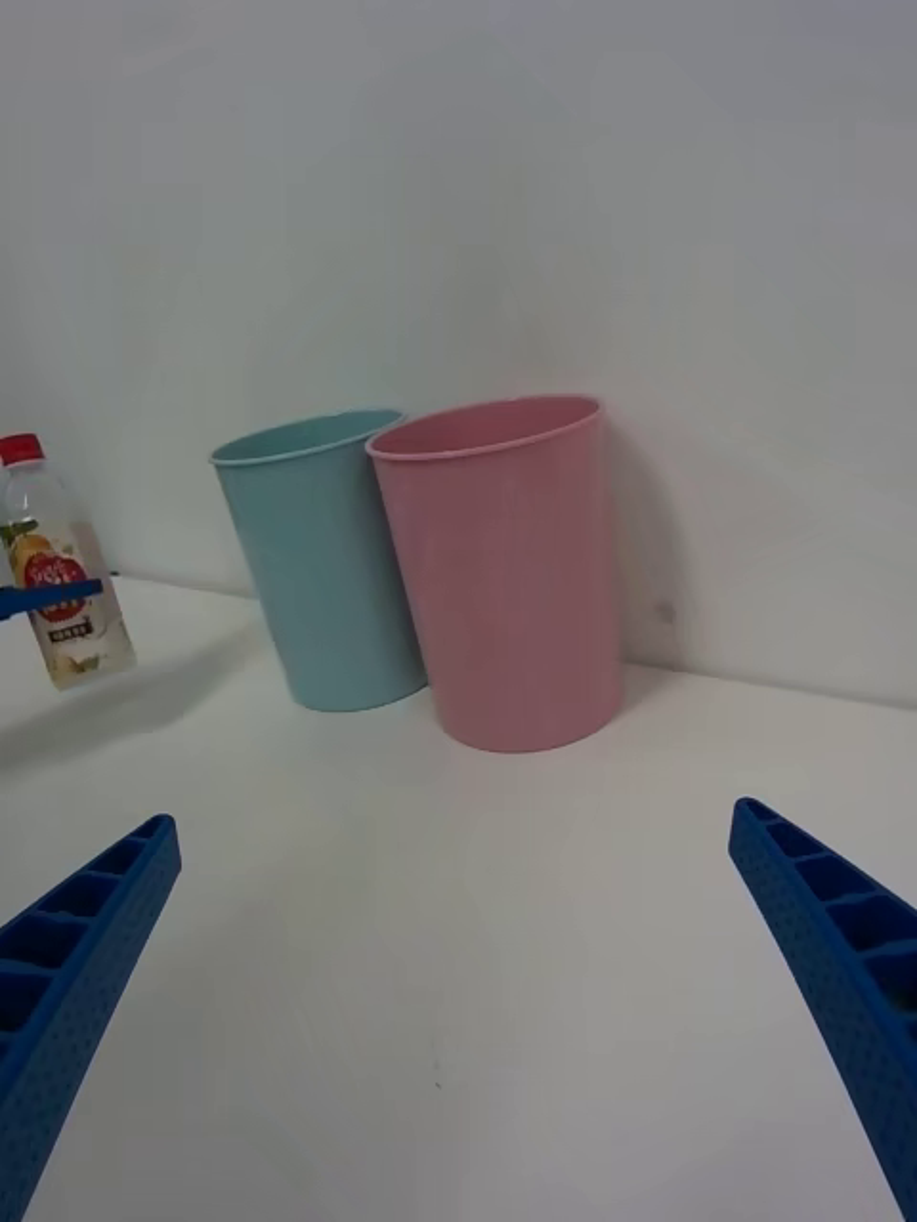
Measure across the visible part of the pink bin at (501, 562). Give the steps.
Actual size ≈ 26.9 cm
Edges: (481, 403), (531, 751)
Apparent size = sqrt((531 - 481)^2 + (751 - 403)^2) = 352 px
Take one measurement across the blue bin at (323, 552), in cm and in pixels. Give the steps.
Actual size ≈ 26.6 cm
Edges: (305, 420), (332, 711)
Apparent size = sqrt((332 - 305)^2 + (711 - 420)^2) = 292 px
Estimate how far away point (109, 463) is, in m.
0.954
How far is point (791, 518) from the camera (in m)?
0.500
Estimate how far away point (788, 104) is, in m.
0.404
